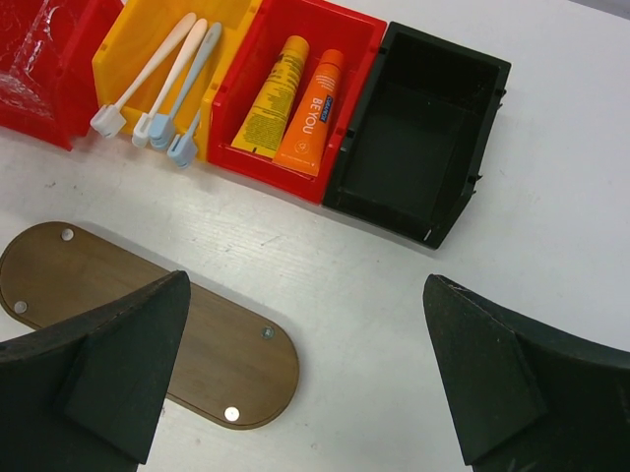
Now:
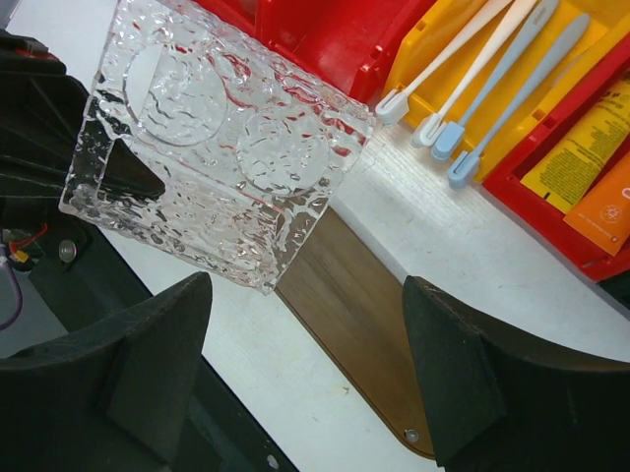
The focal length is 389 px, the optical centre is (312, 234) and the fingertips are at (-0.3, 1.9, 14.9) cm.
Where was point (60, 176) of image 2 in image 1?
out of view
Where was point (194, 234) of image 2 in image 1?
out of view
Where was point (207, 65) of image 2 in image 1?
out of view
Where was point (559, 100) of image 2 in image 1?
[225, 74]
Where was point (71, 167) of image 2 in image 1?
out of view
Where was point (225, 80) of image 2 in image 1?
out of view
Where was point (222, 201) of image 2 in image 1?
out of view
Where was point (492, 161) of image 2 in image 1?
[204, 137]
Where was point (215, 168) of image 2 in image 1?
out of view
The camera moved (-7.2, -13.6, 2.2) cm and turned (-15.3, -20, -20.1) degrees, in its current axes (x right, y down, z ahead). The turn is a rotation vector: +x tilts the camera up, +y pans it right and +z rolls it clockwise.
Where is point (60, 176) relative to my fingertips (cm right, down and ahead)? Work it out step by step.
Match in image 1: out of view, so can't triangulate
Depth ≈ 18.1 cm
Right of the camera ≈ -11.9 cm
Down from the camera ≈ -2.7 cm
From the fingertips = (right, down, depth) - fingertips = (-11.9, -2.7, 18.1) - (-0.3, 1.9, 14.9) = (-11.6, -4.6, 3.2) cm
Between the fingers? no
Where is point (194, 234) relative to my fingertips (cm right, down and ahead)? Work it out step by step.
Match in image 1: out of view, so can't triangulate
Depth ≈ 18.2 cm
Right of the camera = (x - centre x) * depth / focal length = (194 - 312) * 18.2 / 389 = -5.5 cm
Down from the camera = (y - centre y) * depth / focal length = (234 - 234) * 18.2 / 389 = 0.0 cm
From the fingertips = (right, down, depth) - fingertips = (-5.5, 0.0, 18.2) - (-0.3, 1.9, 14.9) = (-5.2, -1.9, 3.3) cm
Between the fingers? no
